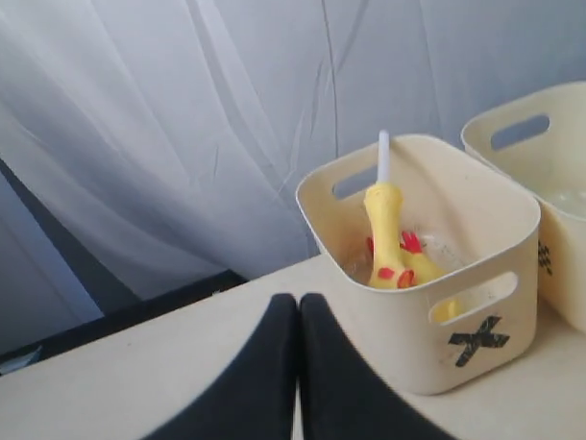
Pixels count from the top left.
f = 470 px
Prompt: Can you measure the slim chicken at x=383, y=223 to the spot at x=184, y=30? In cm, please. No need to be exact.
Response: 37 centimeters

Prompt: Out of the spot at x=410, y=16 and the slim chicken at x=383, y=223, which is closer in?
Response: the slim chicken at x=383, y=223

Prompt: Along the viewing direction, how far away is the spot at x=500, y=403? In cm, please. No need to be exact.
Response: 42 centimeters

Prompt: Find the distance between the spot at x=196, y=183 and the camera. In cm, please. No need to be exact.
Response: 76 centimeters

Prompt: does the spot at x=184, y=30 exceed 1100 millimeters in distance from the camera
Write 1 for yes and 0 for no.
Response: 0

